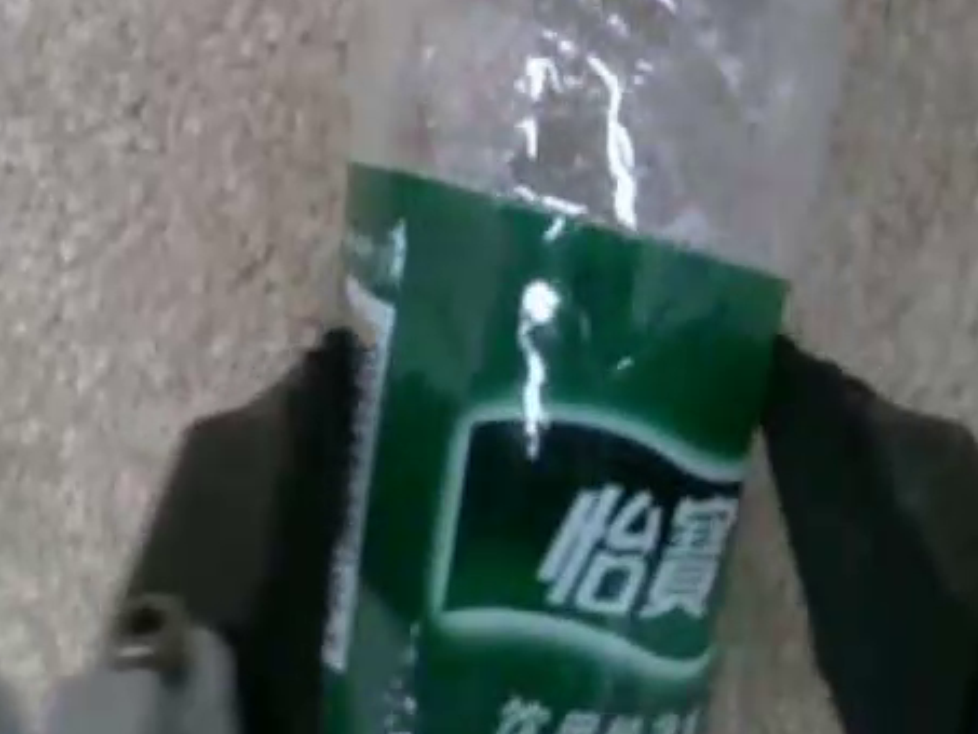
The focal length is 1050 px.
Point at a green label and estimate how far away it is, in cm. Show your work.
Position in the image: (566, 370)
Endpoints: (348, 513), (723, 579)
Size in pixels = √((723 − 348)² + (579 − 513)²) = 381 px
Physical size ≈ 4.4 cm
Distance = focal length × physical size ÷ size in pixels = 1050 × 4.4 ÷ 381 = 12.1 cm
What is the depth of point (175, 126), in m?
0.18
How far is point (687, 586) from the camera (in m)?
0.12
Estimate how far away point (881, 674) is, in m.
0.10
